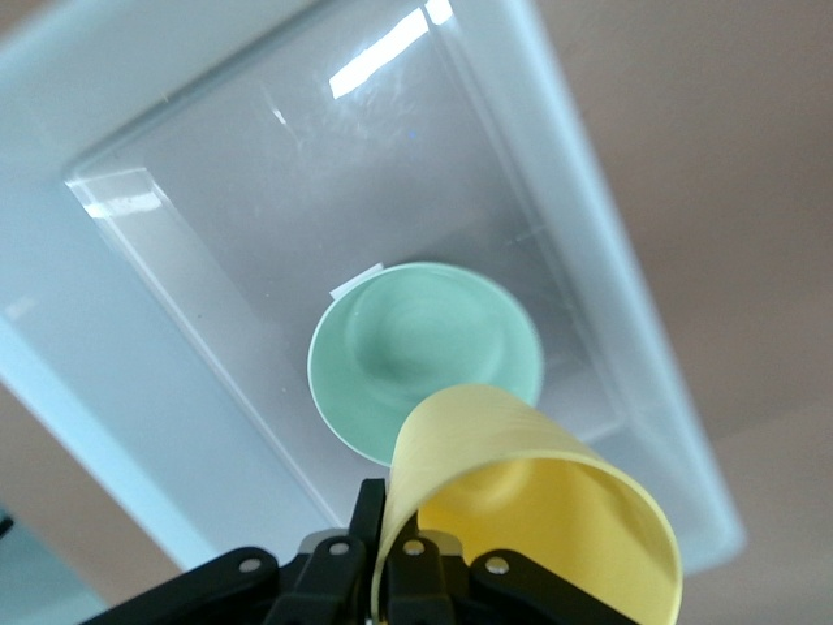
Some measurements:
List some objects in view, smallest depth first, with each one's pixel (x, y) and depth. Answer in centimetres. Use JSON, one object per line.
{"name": "clear plastic bin", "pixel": [349, 138], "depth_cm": 25.8}
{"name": "mint green bowl", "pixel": [406, 333], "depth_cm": 29.8}

